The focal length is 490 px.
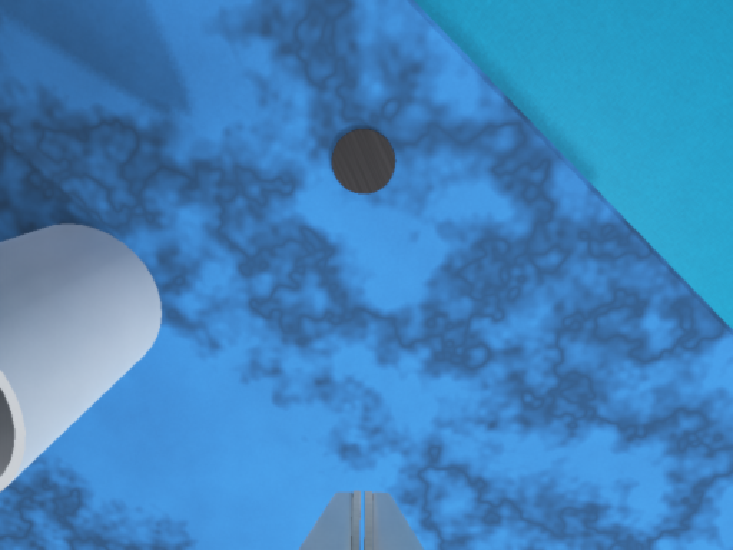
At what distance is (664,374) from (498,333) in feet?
0.24

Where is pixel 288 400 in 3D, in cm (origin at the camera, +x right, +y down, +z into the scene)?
(-3.5, 5.6, 21.9)

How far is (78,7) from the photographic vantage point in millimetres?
173

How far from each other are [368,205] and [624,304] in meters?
0.11

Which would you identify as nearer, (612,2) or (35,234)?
(35,234)

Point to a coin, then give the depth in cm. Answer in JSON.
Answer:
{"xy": [362, 161], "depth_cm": 18.1}

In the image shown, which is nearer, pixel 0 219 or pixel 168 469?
pixel 0 219

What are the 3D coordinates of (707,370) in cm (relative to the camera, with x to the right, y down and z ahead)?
(14.2, 4.0, 20.2)

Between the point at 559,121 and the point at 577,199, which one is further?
the point at 559,121

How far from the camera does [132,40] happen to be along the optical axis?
17.5 cm

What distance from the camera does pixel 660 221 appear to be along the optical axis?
2.988 feet

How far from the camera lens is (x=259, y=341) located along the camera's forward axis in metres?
0.21

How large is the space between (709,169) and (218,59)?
3.208 ft

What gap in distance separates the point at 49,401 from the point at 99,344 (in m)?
0.03

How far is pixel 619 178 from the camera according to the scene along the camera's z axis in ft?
2.92

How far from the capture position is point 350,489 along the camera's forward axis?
0.23 metres

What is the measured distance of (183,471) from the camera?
236 mm

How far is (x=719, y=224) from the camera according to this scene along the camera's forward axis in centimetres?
90.6
